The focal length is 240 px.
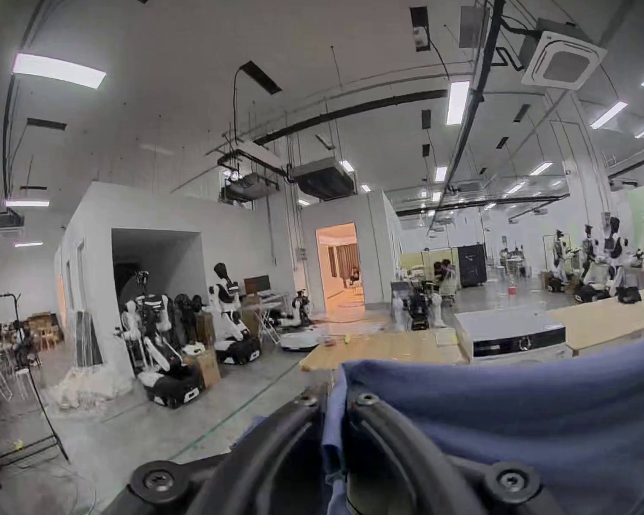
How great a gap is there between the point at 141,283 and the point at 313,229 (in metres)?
4.955

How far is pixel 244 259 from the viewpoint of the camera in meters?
5.613

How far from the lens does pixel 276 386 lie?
2409 millimetres

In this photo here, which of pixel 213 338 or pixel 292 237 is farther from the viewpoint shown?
pixel 292 237

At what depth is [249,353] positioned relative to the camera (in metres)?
3.307

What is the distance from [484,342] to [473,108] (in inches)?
156.02

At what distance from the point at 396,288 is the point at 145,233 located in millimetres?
4942

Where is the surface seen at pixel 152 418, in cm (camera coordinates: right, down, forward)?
(-180.8, 161.9, 170.6)

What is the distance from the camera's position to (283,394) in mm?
2216

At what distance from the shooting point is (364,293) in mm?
6216

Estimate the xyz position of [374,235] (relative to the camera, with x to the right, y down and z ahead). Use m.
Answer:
(1.355, -0.582, 6.152)

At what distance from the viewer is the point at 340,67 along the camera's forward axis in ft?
12.777

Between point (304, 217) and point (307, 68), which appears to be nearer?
point (307, 68)

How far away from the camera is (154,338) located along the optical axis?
2240 millimetres

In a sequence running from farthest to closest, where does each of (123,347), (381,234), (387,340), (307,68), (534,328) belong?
(381,234), (307,68), (123,347), (387,340), (534,328)

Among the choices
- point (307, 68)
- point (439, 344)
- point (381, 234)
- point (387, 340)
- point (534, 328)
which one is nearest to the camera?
point (534, 328)

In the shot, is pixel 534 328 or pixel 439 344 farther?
pixel 439 344

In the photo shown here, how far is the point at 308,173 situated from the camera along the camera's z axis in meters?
5.085

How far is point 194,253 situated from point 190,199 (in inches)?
44.36

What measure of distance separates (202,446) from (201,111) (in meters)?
6.231

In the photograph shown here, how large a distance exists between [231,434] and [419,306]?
2222 mm

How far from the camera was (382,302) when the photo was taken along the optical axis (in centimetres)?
605.0

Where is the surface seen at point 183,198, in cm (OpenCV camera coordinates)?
(-276.7, -122.6, 425.8)
